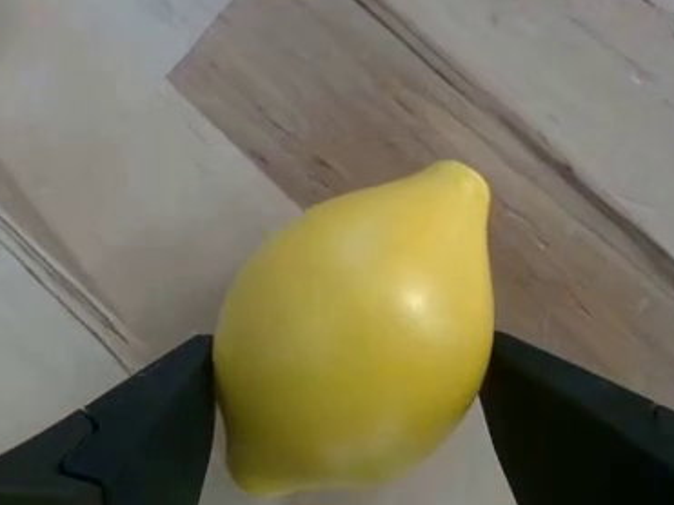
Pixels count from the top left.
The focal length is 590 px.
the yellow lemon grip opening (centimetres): 5
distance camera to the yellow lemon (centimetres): 9
